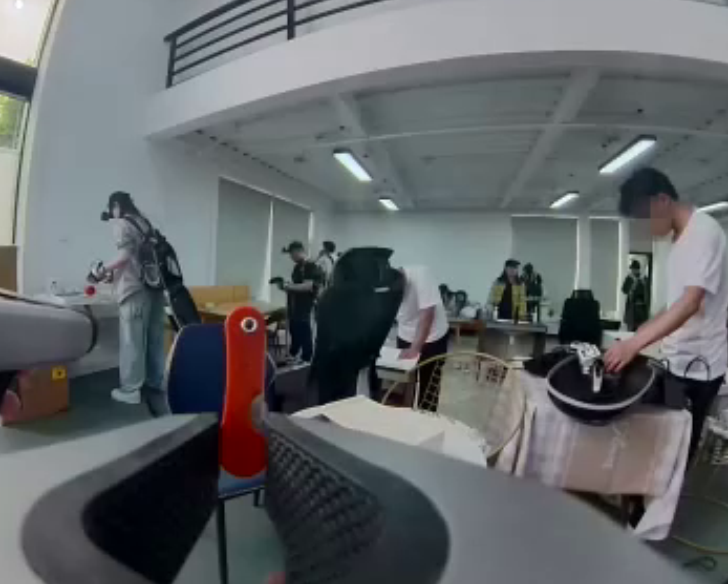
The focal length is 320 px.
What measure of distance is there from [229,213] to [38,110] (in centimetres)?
268.0

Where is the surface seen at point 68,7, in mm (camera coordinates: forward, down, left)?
(1338, -2655, 2418)

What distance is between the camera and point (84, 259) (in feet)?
6.65

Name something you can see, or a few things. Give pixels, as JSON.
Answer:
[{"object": "utility knife", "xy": [244, 383]}]

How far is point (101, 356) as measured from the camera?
7.076ft

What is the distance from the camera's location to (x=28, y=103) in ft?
4.56

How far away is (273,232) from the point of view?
4.97 m

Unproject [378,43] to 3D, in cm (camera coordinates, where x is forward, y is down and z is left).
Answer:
(184.9, -164.7, -21.3)

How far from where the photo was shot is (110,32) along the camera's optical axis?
1810 mm

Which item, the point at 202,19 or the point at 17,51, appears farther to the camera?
the point at 202,19

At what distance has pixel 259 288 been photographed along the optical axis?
4.76 m

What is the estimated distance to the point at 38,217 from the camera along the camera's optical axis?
5.160 ft

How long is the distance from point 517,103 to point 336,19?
5.960 ft

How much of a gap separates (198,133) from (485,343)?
454.2 cm

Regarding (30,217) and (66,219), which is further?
(66,219)

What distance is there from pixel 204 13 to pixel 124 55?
3.366 feet

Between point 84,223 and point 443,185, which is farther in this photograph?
point 443,185

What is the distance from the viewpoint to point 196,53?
2.44m
